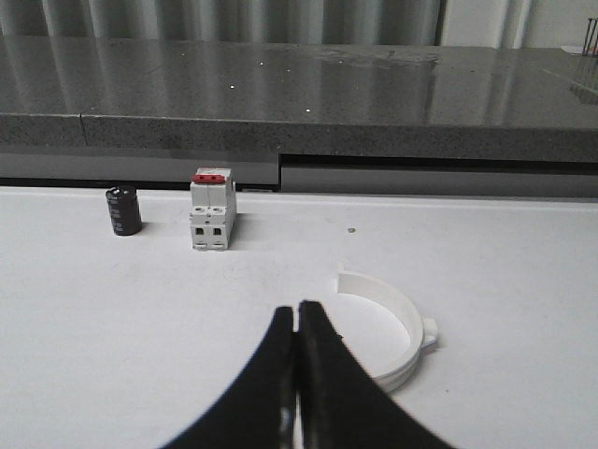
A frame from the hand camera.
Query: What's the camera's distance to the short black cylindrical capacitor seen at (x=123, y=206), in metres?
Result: I'd say 0.475 m.
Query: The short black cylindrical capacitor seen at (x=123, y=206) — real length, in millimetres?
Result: Probably 52 mm.
